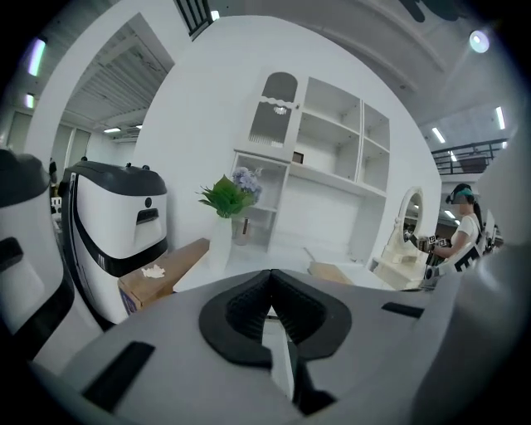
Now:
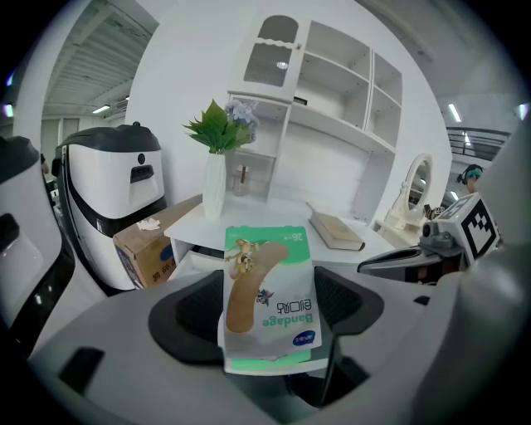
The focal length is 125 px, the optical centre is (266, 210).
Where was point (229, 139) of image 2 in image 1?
[236, 206]
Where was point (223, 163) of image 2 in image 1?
[230, 223]
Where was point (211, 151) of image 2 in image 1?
[218, 213]
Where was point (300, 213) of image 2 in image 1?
[299, 259]
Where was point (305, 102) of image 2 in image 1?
[302, 156]
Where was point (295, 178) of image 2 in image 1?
[293, 225]
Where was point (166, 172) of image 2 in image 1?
[170, 213]
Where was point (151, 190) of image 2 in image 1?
[155, 232]
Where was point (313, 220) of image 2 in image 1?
[311, 270]
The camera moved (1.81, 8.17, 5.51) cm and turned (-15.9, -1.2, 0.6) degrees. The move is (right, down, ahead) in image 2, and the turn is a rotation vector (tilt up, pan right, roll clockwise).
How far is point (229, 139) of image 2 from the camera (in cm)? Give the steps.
Match in image 1: (236, 206)
Lens distortion: too large to triangulate
Estimated depth ≈ 31.8 cm
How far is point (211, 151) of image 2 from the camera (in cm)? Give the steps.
Match in image 1: (218, 213)
Lens distortion: too large to triangulate
Estimated depth ≈ 34.8 cm
